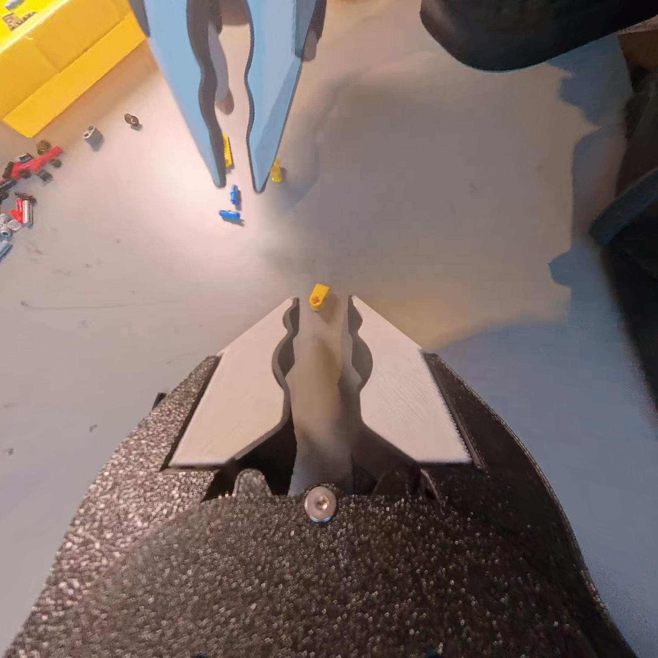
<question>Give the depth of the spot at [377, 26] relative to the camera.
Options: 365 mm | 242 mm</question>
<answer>242 mm</answer>
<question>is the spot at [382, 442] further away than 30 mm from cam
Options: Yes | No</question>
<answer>Yes</answer>
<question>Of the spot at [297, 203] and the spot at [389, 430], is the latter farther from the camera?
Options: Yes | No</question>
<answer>No</answer>
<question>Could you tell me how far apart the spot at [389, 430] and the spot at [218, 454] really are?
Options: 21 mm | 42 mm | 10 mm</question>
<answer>42 mm</answer>
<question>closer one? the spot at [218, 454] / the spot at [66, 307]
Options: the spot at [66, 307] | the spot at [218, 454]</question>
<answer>the spot at [218, 454]</answer>
